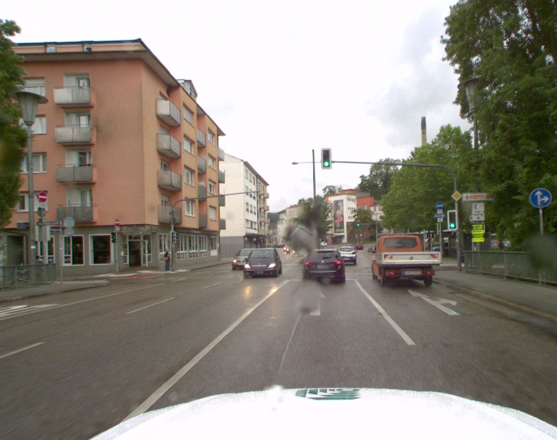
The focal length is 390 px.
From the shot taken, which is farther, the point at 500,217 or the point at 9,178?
the point at 9,178

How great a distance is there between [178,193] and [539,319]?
32.5 metres

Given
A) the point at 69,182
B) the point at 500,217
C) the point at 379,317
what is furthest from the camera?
the point at 69,182

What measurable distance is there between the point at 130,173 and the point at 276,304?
79.8 ft

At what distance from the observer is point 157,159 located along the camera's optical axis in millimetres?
33685

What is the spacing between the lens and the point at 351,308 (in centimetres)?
890

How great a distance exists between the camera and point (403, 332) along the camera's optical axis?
633 cm

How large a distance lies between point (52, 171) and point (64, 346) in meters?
28.9

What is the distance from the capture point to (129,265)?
32317 mm

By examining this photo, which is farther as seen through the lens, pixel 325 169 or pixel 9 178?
pixel 9 178

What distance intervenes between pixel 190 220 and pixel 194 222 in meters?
1.13

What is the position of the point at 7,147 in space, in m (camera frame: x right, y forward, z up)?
(-13.15, 21.12, 3.44)

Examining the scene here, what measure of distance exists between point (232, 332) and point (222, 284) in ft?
34.2

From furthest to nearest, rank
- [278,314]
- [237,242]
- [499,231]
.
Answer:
[237,242] → [499,231] → [278,314]

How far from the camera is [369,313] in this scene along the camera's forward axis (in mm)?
8253

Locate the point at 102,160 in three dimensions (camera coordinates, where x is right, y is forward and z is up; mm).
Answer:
(-12985, 31367, 4315)

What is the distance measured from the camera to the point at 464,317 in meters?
7.55

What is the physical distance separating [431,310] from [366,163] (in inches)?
499

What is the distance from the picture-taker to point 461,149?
18087 millimetres

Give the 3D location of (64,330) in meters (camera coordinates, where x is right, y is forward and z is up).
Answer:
(-4.11, 8.04, -2.13)

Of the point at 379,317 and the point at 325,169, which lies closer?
the point at 379,317

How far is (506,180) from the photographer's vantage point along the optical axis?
17.1m

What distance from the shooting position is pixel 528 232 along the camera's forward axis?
15.6 metres
